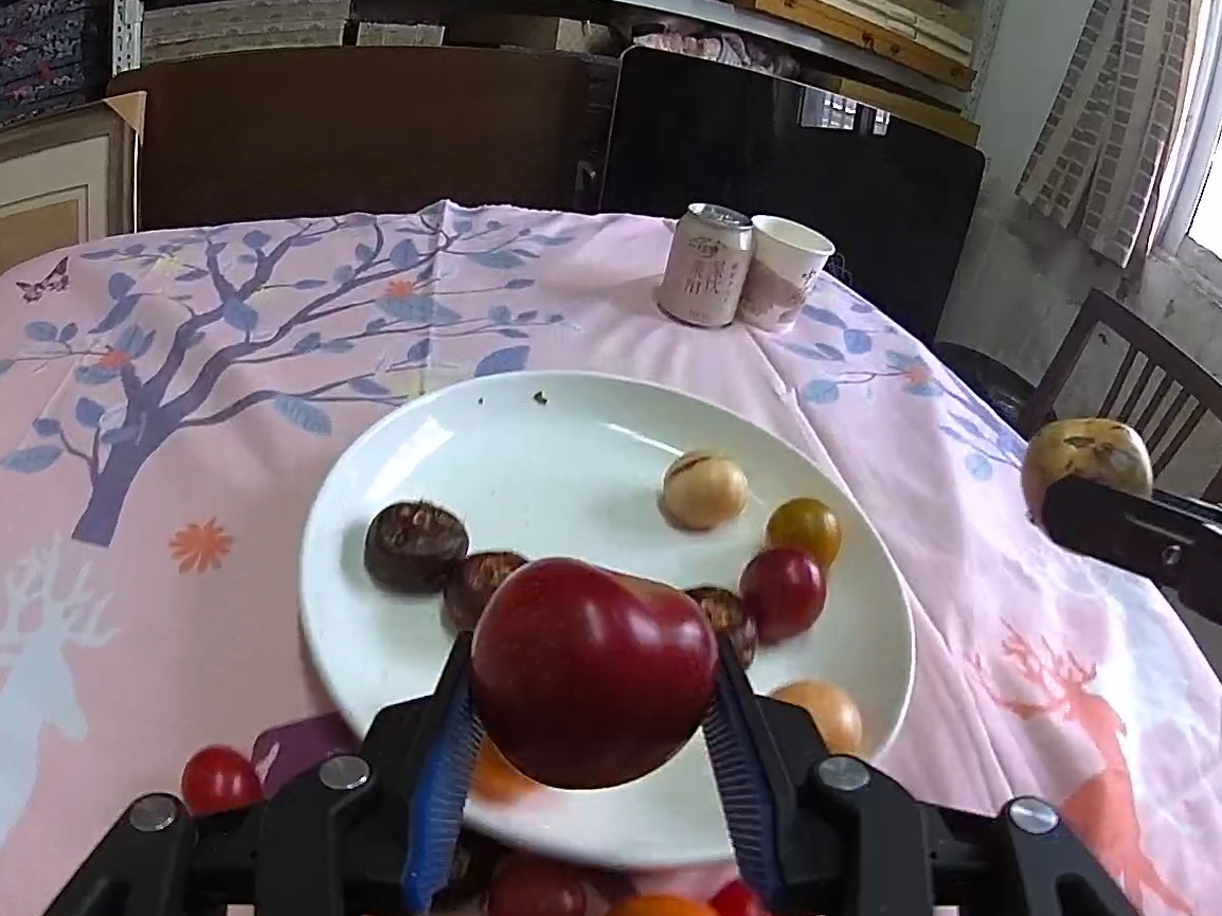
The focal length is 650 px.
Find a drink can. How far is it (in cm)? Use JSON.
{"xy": [708, 258], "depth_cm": 47.7}
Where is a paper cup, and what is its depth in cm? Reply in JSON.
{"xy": [791, 253], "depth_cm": 47.9}
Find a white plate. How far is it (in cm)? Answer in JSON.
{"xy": [550, 464], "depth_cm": 33.2}
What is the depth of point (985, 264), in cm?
142.7
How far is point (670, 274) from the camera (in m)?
0.507
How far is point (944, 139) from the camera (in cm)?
120.9
